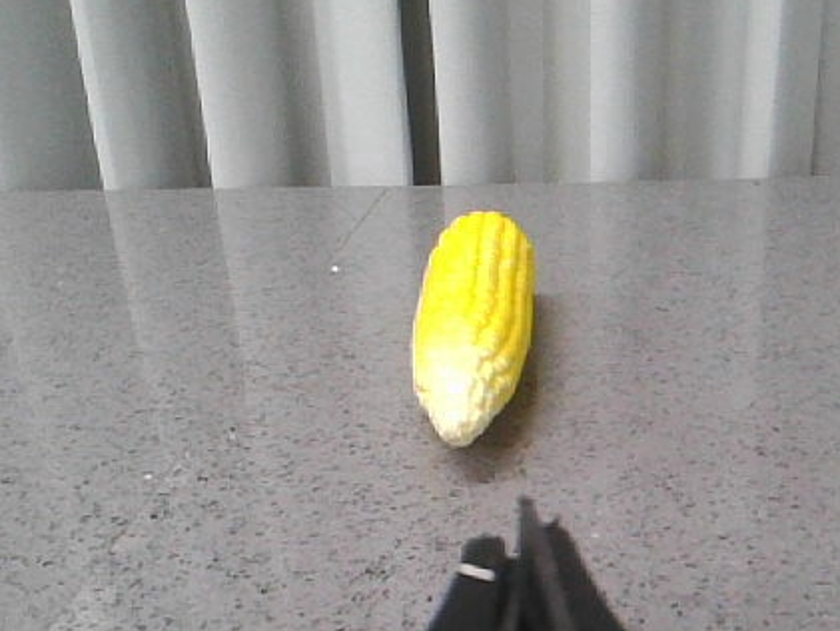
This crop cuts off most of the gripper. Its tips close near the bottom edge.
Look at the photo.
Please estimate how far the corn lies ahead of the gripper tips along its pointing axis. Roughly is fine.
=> 9 inches
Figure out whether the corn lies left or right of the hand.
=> left
